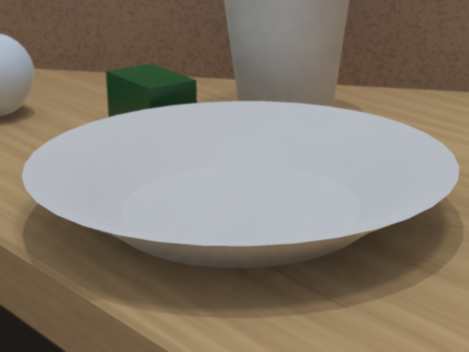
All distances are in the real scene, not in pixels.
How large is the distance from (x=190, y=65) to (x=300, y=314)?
0.301 m

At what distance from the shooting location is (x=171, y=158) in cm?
43.1

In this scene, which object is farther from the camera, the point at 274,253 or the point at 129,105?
the point at 129,105

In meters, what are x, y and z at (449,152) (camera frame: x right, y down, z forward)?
(0.082, -0.009, 0.388)

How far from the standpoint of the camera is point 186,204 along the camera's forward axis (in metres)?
0.391

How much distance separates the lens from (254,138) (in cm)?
44.4

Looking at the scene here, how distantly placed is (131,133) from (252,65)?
0.079m

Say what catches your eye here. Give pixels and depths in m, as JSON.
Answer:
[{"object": "plate", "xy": [240, 180], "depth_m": 0.416}]

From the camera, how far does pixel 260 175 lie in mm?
421

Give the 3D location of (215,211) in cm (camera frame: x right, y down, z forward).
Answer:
(-0.7, 1.3, 38.4)

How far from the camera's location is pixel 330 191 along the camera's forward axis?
40.2 cm

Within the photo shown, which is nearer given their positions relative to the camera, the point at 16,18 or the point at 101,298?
the point at 101,298

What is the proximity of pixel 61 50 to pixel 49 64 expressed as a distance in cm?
1.2

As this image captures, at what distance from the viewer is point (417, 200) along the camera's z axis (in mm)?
356

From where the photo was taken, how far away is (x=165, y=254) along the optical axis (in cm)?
34.3

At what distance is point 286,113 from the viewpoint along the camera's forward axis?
1.479ft

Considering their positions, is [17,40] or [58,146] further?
[17,40]

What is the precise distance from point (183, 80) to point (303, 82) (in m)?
0.057
